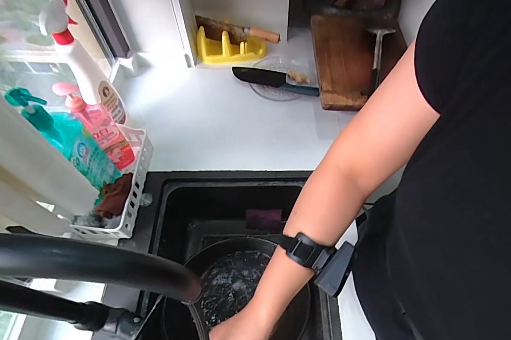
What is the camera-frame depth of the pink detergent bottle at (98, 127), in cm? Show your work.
Edge pixels: (58, 82), (129, 168)
True size across the line of sight ≈ 24.2 cm
Size in the image = sqrt((129 - 58)^2 + (168 - 82)^2) = 112 px
Focal length ≈ 290 px
Depth = focal length * true size / size in the image = 290 * 24.2 / 112 = 62.7 cm
